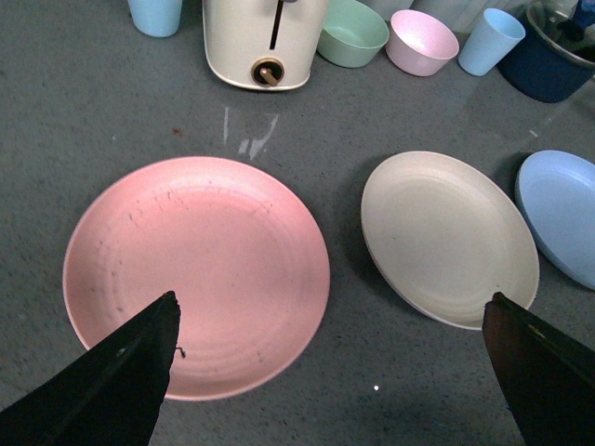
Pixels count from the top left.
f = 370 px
[INFO] viewer distance to the spot at pixel (123, 95): 42.3 centimetres
[INFO] viewer distance to the spot at pixel (529, 333): 8.2 centimetres
[INFO] viewer distance to the spot at pixel (418, 328): 36.5 centimetres
[INFO] viewer distance to the spot at pixel (310, 373): 32.0 centimetres
[INFO] viewer distance to the spot at pixel (203, 137): 42.3 centimetres
[INFO] viewer distance to the spot at pixel (304, 255): 36.3 centimetres
[INFO] viewer distance to the spot at pixel (47, 384): 6.6 centimetres
